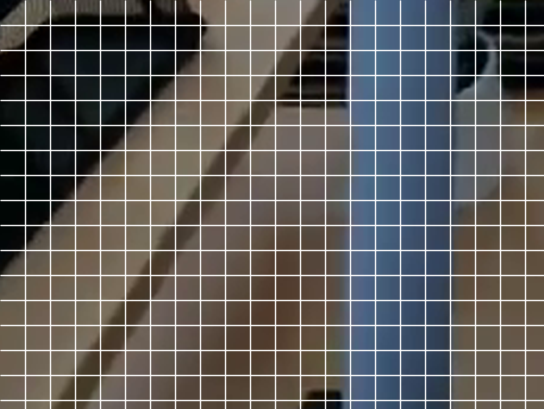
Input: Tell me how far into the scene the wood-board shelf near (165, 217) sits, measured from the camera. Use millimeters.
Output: Roughly 264 mm from the viewpoint.
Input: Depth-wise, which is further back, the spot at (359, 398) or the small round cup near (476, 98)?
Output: The small round cup near (476, 98) lies farther out.
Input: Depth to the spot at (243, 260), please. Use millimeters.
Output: That's 450 mm.
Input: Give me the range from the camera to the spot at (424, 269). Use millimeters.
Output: Approximately 74 mm.
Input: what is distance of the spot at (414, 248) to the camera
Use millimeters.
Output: It's 74 mm away.
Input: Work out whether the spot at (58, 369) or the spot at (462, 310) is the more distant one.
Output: The farther one is the spot at (462, 310).
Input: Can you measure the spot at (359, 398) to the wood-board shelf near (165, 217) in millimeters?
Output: I get 196 mm.
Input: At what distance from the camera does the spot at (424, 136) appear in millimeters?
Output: The depth is 75 mm.
